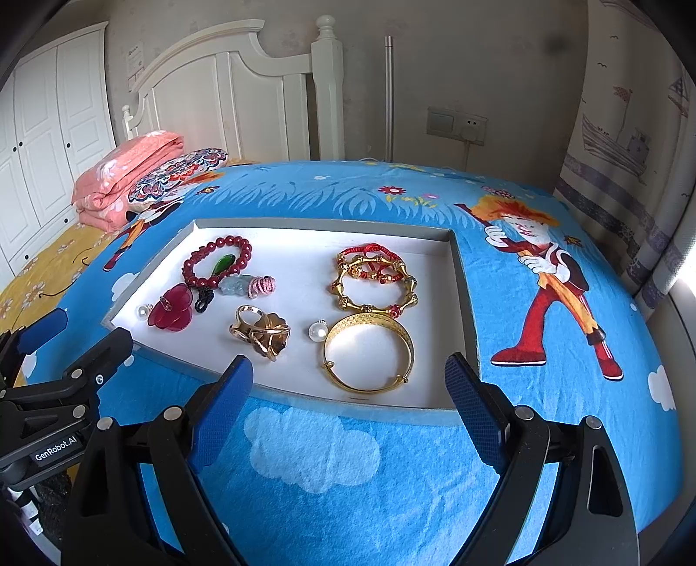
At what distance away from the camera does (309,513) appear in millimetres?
106

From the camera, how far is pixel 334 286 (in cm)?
21.6

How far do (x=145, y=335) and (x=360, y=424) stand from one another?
0.203m

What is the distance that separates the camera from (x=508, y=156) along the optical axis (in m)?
0.623

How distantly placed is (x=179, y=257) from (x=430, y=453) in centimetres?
30.0

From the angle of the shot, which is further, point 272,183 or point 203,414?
point 272,183

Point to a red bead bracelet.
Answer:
(218, 261)

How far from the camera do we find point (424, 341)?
186mm

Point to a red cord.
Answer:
(369,253)

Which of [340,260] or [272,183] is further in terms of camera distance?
[272,183]

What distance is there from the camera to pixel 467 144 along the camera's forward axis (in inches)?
25.85

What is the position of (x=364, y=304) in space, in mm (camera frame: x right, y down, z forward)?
(11, 13, 213)

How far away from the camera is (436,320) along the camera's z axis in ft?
0.653

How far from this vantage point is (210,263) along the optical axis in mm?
260

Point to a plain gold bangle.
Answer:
[368,357]

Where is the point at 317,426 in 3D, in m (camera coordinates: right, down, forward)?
(-0.019, 0.084, 0.146)

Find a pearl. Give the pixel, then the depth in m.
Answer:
(142, 312), 0.202 m

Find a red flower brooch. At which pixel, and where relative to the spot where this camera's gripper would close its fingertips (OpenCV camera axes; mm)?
(171, 315), offset (-148, -14, 56)

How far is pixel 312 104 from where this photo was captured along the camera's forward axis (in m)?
0.720

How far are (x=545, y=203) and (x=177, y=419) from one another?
0.564 metres

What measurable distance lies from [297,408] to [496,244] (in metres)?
0.272

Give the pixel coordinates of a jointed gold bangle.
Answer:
(376, 285)
